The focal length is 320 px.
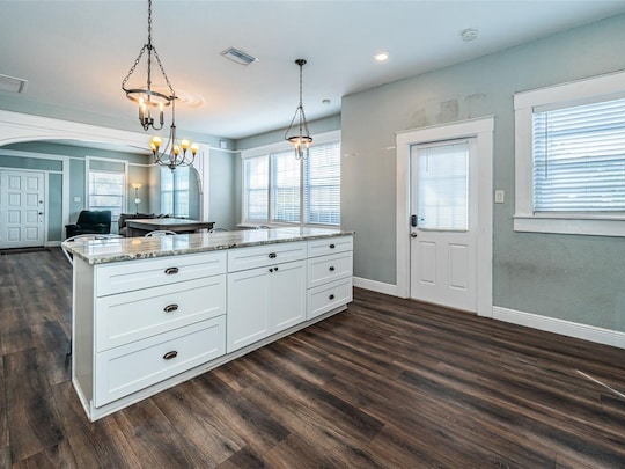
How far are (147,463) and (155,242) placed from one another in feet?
4.33

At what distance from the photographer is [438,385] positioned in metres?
2.05

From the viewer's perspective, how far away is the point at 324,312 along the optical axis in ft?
10.3

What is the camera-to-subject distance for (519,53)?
3110 millimetres

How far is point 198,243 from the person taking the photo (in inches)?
87.8

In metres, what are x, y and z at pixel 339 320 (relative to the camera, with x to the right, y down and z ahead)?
(0.28, 0.88, 3.25)

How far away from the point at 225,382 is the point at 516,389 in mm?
1864

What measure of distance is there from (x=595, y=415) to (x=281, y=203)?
5.40 m

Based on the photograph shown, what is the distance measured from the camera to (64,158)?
8.60 metres

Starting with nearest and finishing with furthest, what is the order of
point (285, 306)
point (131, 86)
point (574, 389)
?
point (574, 389) → point (285, 306) → point (131, 86)

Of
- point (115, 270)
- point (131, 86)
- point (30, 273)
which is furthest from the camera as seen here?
point (30, 273)

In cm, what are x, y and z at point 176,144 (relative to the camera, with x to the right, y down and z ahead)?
(-257, -170, 598)

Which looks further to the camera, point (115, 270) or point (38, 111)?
point (38, 111)

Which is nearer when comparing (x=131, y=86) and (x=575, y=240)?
(x=575, y=240)

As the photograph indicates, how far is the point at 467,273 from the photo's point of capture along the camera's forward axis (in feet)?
11.6

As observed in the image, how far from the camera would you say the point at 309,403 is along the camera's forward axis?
6.05 feet

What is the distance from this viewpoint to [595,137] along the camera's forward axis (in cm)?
273

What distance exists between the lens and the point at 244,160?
7.19 metres

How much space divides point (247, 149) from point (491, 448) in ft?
22.2

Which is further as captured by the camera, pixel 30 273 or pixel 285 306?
pixel 30 273

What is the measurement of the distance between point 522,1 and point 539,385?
287 cm

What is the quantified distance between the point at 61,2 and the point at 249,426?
137 inches

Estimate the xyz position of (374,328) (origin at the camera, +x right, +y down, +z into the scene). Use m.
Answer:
(0.59, 0.90, 3.02)
